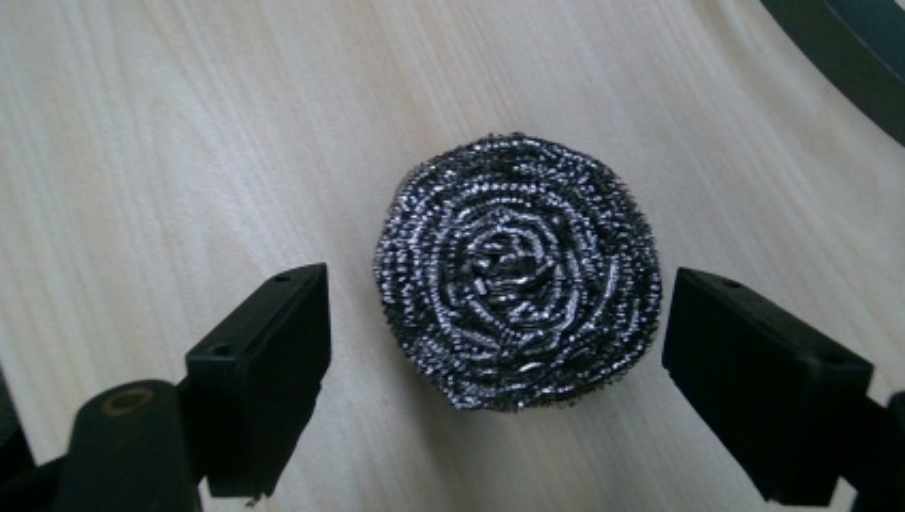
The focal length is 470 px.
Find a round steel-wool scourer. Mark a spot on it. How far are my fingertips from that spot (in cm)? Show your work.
Where the fingertips would meet: at (488, 282), depth: about 11.2 cm
Round steel-wool scourer: at (517, 272), depth: about 9.0 cm
Ahead = object depth - fingertip depth = 9.0 - 11.2 = -2.2 cm
Right of the fingertips: about 0.4 cm
Down from the fingertips: about -0.3 cm
Distance = sqrt(ahead^2 + right^2 + down^2) = sqrt((-2.2)^2 + 0.4^2 + (-0.3)^2) = 2.3 cm
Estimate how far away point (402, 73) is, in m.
0.131
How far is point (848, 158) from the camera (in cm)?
12.6
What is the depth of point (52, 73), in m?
0.133
